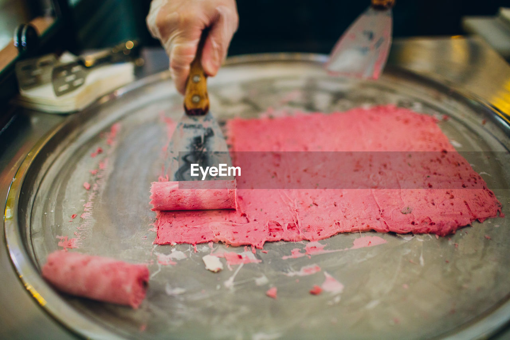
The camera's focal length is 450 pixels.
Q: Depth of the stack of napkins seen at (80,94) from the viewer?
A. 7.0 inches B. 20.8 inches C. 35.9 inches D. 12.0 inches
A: B.
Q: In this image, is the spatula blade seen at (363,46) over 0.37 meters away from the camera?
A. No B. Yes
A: B.
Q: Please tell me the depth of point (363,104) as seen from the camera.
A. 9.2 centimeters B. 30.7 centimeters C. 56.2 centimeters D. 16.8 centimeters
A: C.
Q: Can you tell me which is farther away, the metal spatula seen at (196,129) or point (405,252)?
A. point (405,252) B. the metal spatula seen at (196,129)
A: B.
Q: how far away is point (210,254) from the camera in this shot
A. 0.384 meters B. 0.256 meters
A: A.
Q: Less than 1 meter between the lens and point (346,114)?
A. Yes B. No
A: A.
